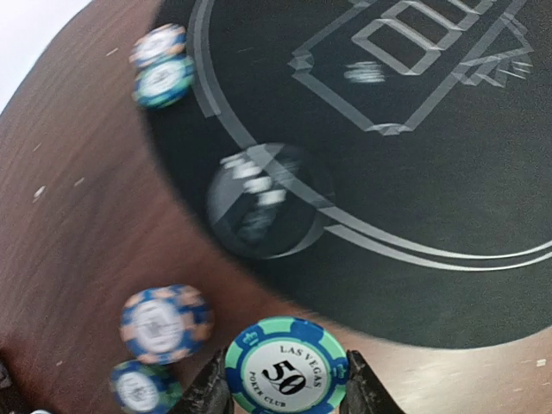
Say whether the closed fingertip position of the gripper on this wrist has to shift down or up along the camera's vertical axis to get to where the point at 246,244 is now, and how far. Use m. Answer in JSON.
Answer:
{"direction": "up", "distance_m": 0.038}

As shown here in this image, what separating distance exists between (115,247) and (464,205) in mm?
217

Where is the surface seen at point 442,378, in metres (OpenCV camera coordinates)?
(0.090, 0.092, 0.130)

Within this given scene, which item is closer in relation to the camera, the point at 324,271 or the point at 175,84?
the point at 324,271

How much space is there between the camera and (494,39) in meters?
0.16

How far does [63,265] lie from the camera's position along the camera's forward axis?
0.566ft

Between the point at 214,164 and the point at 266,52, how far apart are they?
86 millimetres

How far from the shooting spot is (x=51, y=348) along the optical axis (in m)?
0.16

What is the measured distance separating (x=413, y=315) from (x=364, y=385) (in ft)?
0.27

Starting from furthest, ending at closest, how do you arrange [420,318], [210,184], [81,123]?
[81,123] > [210,184] > [420,318]

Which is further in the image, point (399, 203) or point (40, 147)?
point (40, 147)

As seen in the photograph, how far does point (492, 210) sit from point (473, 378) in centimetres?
10.0

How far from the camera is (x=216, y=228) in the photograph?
16.0 centimetres

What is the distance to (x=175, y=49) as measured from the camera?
18.2cm

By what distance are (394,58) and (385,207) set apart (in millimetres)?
102

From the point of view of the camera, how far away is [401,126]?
6.10 inches

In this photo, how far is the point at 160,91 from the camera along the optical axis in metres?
0.17

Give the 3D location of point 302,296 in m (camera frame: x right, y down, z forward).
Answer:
(0.009, 0.042, 0.147)

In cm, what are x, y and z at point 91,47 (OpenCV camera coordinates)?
(-18.8, -16.5, 20.8)

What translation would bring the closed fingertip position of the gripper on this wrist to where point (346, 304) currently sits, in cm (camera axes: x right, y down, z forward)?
(3.1, -0.7, 5.1)

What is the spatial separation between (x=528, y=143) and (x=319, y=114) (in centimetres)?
14.4

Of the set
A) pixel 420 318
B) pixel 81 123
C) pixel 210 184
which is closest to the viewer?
pixel 420 318

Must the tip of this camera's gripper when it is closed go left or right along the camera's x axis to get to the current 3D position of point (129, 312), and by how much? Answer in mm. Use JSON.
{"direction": "left", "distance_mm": 84}

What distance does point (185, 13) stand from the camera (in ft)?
0.63

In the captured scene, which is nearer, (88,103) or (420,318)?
(420,318)

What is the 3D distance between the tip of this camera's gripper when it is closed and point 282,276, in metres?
0.06

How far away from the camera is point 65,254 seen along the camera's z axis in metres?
0.17
